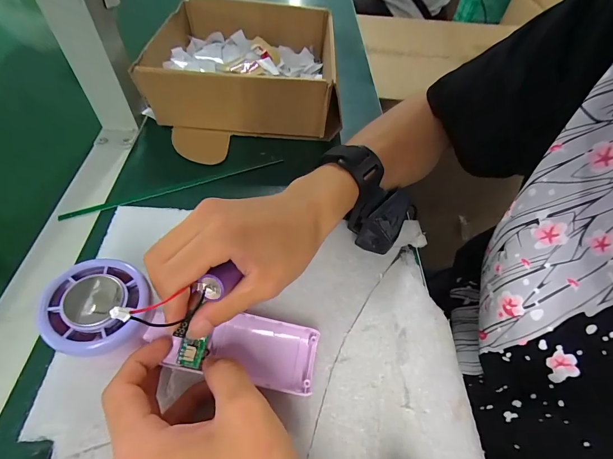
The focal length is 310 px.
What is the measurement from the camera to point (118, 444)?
0.445 ft

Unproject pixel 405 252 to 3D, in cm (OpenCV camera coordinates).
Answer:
(9.2, 2.2, 28.8)

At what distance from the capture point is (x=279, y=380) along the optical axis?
21.1 centimetres

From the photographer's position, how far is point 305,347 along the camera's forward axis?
8.84 inches

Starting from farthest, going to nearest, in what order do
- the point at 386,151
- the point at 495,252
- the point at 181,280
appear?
the point at 386,151, the point at 495,252, the point at 181,280

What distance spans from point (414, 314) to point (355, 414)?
8.7 centimetres

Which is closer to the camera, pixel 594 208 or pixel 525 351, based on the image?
pixel 594 208

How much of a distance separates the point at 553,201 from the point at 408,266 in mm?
113

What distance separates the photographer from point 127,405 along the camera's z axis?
148 mm

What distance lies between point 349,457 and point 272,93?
1.065 ft

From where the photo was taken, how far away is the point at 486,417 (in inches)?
8.98

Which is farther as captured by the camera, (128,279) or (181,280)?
(128,279)

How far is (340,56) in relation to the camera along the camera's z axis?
52.0 centimetres

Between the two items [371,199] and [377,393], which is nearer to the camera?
[377,393]

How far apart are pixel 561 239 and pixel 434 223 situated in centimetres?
71.8

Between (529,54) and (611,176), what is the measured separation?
11.0 cm

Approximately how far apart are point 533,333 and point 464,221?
745 millimetres

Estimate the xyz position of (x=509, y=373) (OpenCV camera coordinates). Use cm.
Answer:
(15.0, 10.7, 23.0)

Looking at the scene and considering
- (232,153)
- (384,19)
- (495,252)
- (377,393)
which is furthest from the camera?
(384,19)

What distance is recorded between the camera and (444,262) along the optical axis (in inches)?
37.19

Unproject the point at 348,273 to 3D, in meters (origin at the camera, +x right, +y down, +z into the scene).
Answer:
(0.036, 0.038, 0.268)

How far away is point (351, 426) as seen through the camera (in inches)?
7.86

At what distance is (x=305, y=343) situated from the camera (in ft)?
0.741
